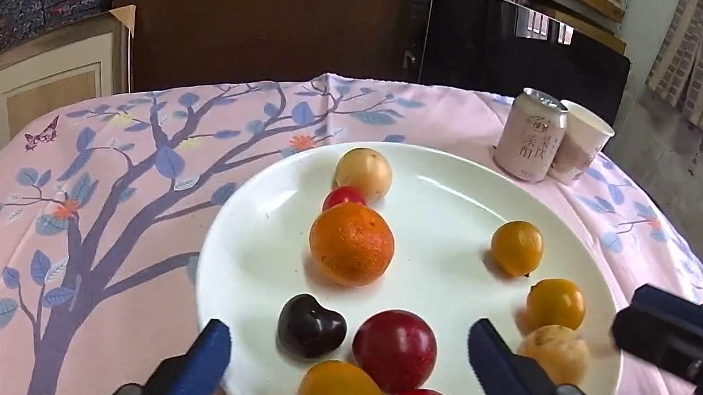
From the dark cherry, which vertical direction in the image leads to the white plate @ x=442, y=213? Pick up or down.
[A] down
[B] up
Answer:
[B]
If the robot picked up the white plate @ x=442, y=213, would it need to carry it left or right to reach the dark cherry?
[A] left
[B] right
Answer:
[A]
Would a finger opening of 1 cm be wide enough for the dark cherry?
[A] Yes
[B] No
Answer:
[B]
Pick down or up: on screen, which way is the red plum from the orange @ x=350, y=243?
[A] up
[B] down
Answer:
[B]
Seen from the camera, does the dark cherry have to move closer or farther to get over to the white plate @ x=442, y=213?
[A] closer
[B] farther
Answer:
[B]
